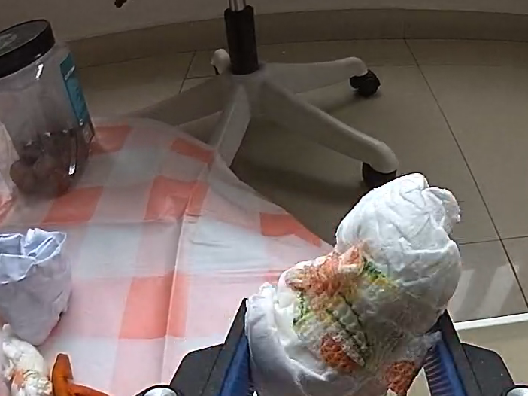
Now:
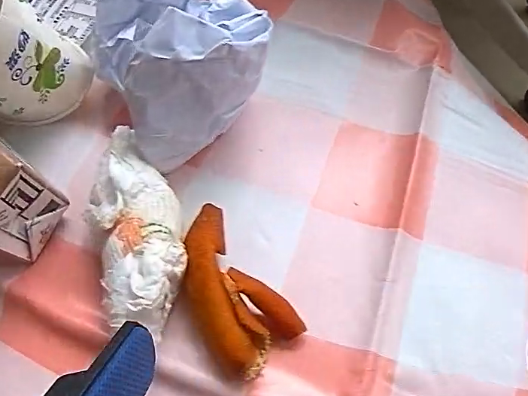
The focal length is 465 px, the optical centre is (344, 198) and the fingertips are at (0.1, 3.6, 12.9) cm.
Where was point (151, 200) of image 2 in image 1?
[26, 359]
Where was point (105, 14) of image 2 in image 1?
out of view
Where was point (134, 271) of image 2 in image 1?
out of view
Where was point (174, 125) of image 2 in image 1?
[27, 316]
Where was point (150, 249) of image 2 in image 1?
[27, 383]
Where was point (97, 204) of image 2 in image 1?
[4, 369]
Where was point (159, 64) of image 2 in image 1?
[6, 287]
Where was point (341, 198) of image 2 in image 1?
[134, 327]
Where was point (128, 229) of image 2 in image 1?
[18, 377]
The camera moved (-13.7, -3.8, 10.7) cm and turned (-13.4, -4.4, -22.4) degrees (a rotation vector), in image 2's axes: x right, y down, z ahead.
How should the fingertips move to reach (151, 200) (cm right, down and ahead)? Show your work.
In image 1: (26, 359)
Lens distortion: too large to triangulate
Depth ≈ 16.6 cm
Right of the camera ≈ -7.3 cm
Down from the camera ≈ 0.1 cm
From the fingertips = (right, down, depth) - fingertips = (-7.3, 0.1, 16.6) - (0.1, 3.6, 12.9) = (-7.4, -3.5, 3.7) cm
Between the fingers? no
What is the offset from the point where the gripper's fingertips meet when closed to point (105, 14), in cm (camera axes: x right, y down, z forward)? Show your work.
In image 1: out of view, so can't triangulate
Depth ≈ 18.9 cm
Right of the camera ≈ -11.5 cm
Down from the camera ≈ -8.8 cm
From the fingertips = (right, down, depth) - fingertips = (-11.5, -8.8, 18.9) - (0.1, 3.6, 12.9) = (-11.6, -12.4, 6.0) cm
Between the fingers? no
